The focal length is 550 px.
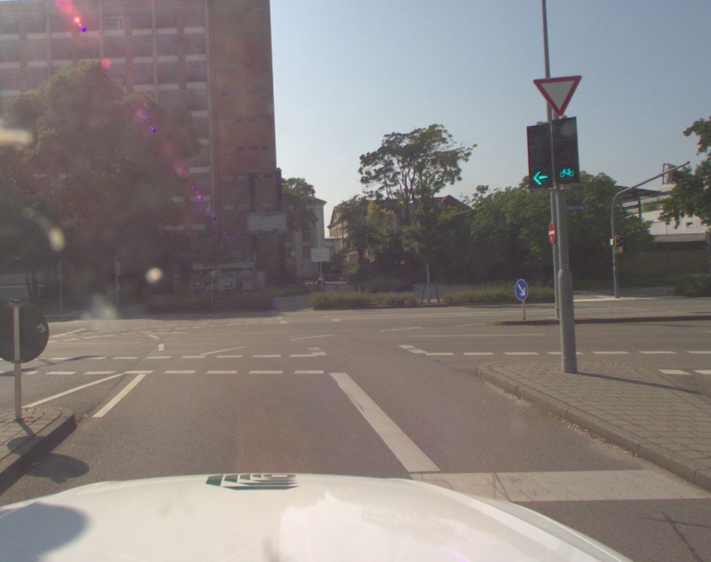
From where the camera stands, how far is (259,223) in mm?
47376

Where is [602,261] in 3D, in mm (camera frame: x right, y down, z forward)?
(17614, -1508, 45168)

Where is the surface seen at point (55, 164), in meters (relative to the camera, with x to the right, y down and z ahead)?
(-23.02, -8.81, 38.06)

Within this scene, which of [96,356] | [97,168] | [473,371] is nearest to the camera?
[473,371]

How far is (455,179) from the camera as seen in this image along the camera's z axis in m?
61.6

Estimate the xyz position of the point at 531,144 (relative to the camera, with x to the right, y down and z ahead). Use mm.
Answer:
(2140, -1722, 7552)

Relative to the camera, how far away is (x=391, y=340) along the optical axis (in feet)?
41.2

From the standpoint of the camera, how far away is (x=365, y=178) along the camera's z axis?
59496 mm

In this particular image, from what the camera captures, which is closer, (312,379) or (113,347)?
(312,379)

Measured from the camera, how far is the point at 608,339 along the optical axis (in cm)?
1222

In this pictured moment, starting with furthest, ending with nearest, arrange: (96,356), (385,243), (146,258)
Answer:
(385,243)
(146,258)
(96,356)

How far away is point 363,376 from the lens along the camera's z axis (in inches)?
317

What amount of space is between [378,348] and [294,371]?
3.30 meters

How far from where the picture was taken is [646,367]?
26.3ft

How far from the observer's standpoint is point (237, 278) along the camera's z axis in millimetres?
40375

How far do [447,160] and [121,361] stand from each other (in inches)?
2075

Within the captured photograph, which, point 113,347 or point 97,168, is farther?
point 97,168

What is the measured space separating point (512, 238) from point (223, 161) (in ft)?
126

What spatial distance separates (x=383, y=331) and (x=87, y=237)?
1245 inches

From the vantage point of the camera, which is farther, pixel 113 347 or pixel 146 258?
pixel 146 258

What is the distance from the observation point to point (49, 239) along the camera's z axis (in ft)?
119

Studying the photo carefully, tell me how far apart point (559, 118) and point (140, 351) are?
889 centimetres

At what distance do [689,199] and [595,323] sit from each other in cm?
3439
